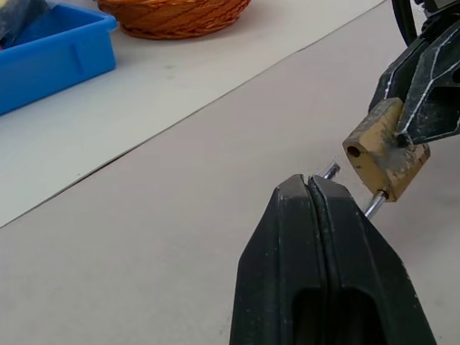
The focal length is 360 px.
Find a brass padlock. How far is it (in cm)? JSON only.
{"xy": [386, 151], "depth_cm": 11.0}
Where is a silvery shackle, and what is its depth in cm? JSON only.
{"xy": [375, 201], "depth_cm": 11.6}
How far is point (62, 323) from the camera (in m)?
0.189
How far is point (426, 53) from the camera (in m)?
0.115
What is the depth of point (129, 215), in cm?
24.8
